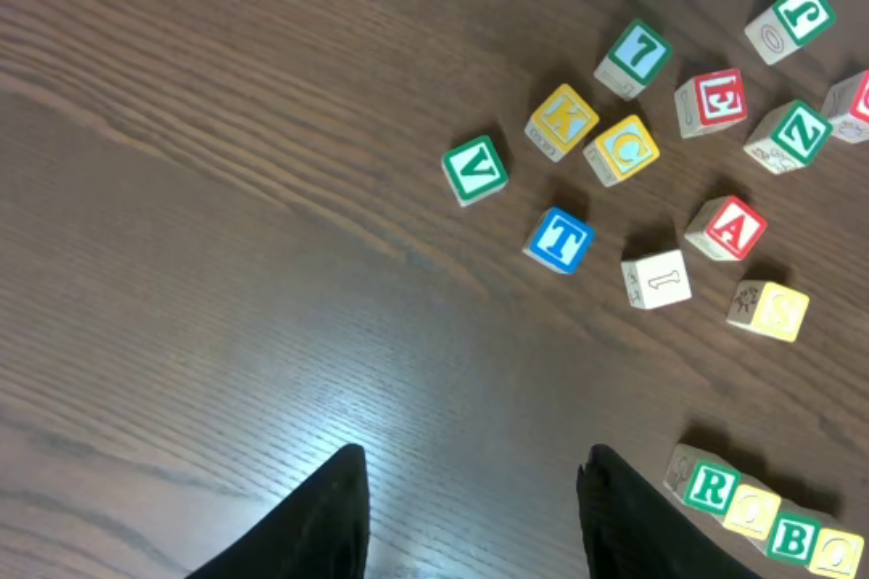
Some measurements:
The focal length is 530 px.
- range to the green-framed cube located at 472,163 from gripper tips: 23.4 cm
- the yellow block located at 753,507 above/below tool axis (wrist cam): down by 19.0 cm
- end effector to the blue-framed cube located at 557,246 axial: 21.7 cm
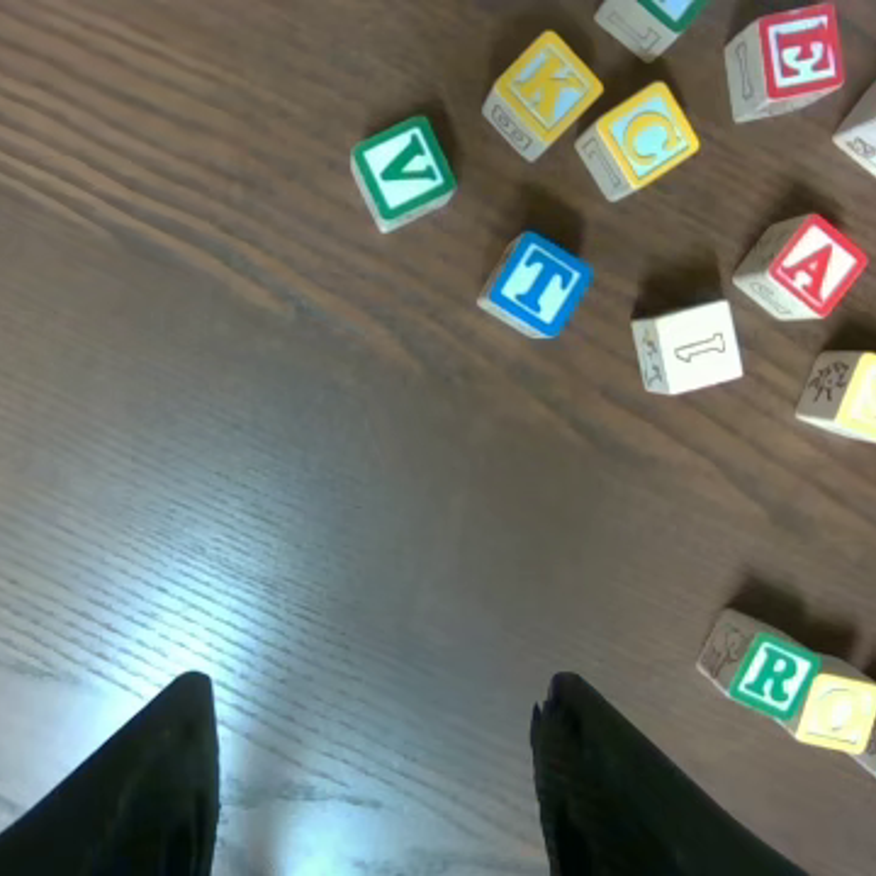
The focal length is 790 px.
- range to the yellow block located at 546,83 from gripper tips: 25.9 cm
- the green-framed cube located at 400,166 above/below tool axis (wrist cam): up by 3.5 cm
- end effector to the blue-framed cube located at 541,281 axial: 21.9 cm
